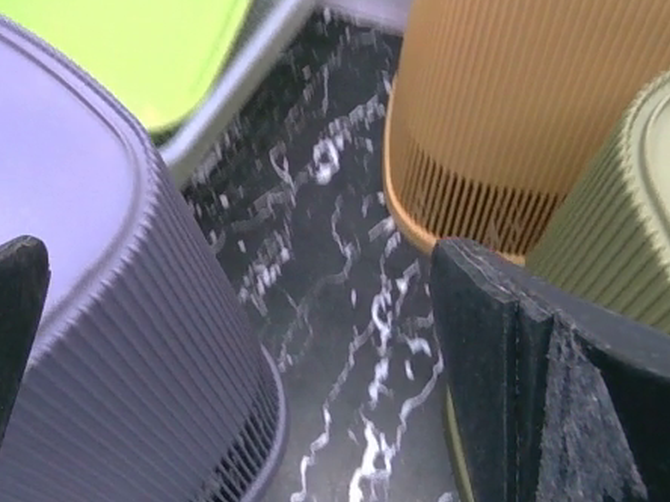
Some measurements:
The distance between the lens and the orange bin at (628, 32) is 32.7 cm.
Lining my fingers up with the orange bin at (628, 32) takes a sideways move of 19.0 cm right.
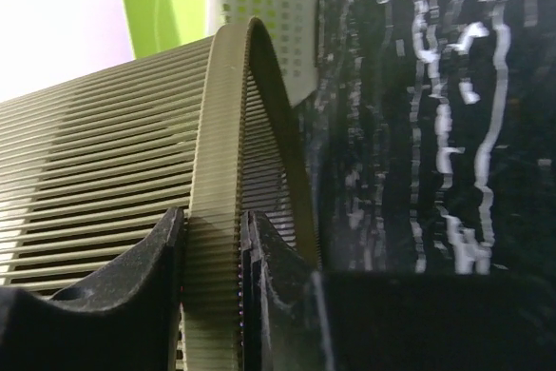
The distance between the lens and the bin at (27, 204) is 18.1 cm.
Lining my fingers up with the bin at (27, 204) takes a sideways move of 8.5 cm left.
